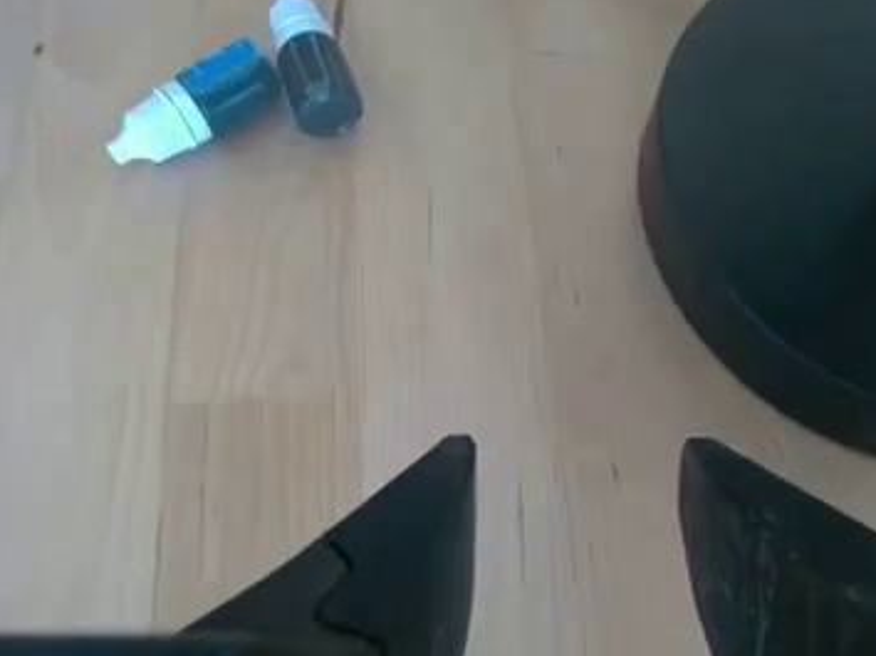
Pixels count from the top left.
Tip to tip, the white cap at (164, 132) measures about 26 millimetres.
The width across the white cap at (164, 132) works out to 15 millimetres.
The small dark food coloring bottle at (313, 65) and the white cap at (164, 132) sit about 43 millimetres from each other.
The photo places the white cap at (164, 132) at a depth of 211 millimetres.
